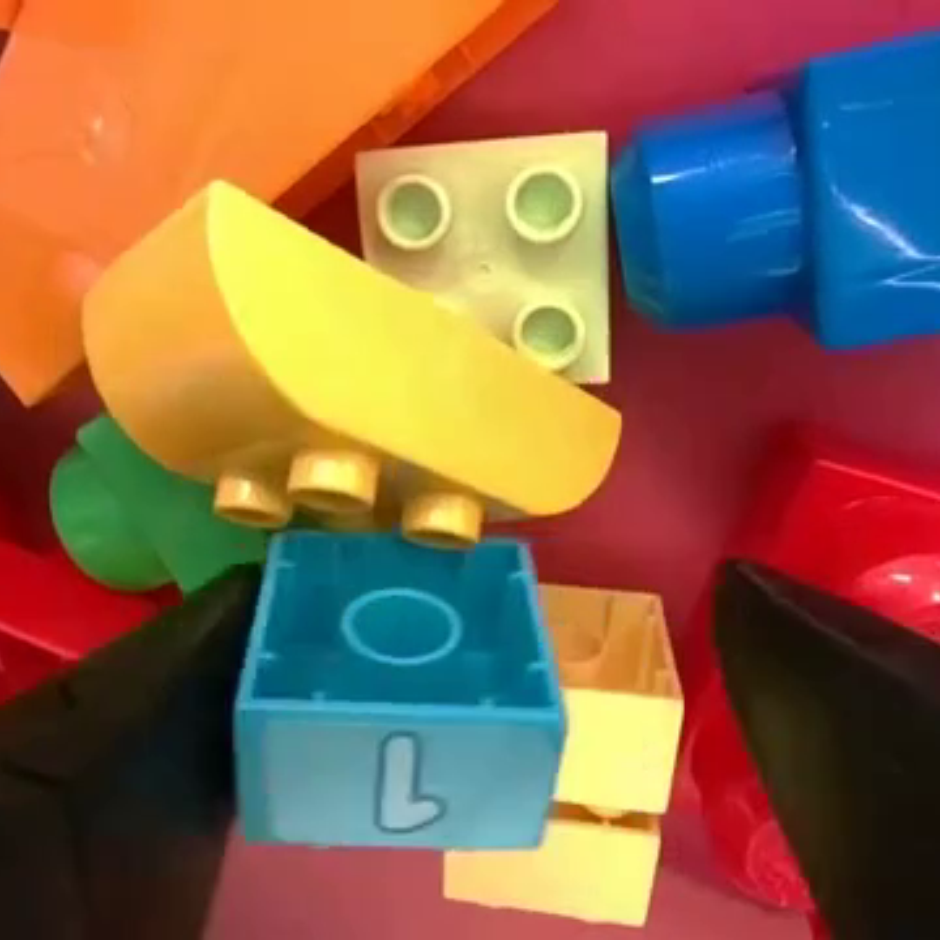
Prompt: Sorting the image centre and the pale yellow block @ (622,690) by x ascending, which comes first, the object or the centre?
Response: the centre

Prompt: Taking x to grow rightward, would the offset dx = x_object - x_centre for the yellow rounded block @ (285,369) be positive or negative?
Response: negative

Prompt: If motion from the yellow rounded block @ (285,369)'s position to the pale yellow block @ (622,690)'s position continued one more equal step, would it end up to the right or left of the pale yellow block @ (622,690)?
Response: right

